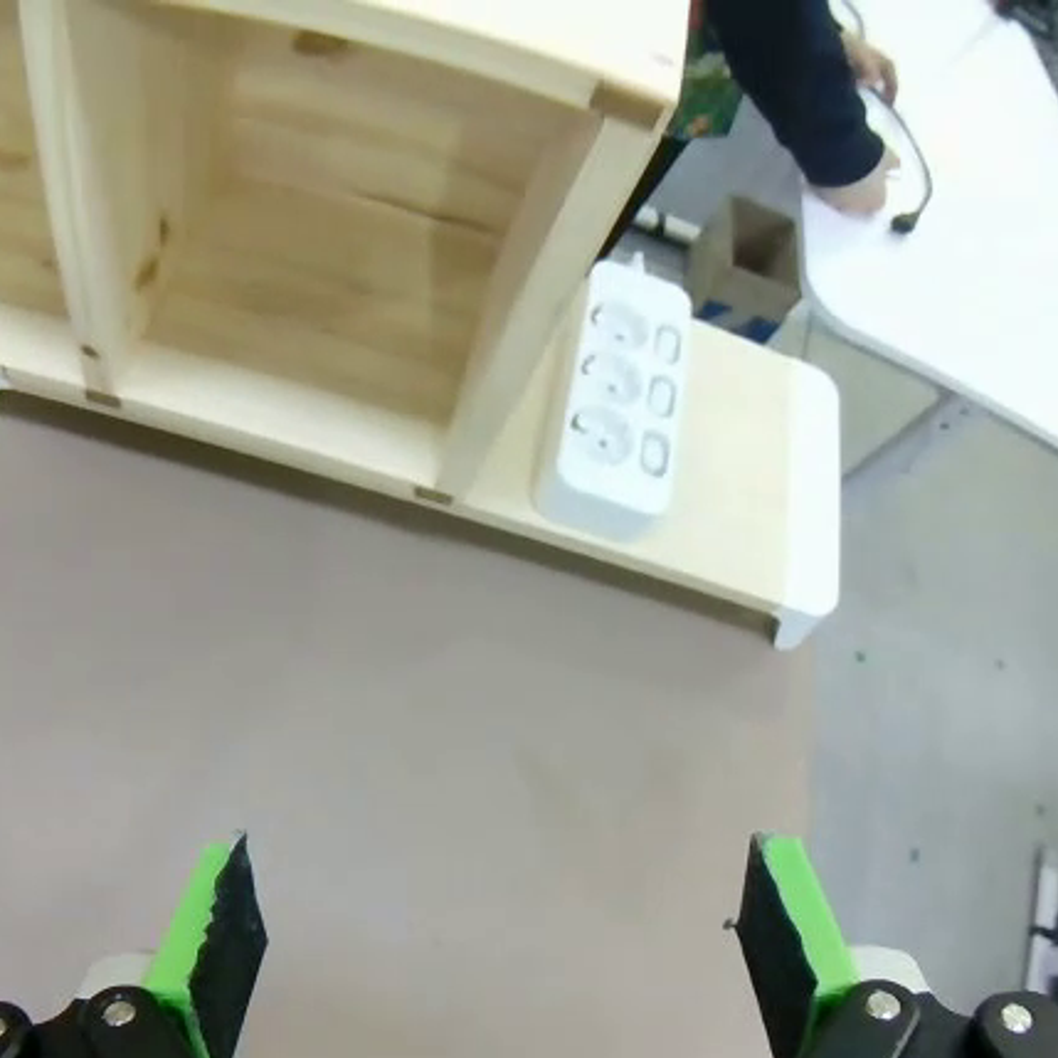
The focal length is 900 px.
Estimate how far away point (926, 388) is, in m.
2.07
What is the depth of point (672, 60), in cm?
23.6
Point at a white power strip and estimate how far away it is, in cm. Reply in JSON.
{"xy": [625, 408], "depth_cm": 50.1}
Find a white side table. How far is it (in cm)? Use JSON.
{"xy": [1004, 270], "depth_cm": 86.8}
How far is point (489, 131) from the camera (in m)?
0.45
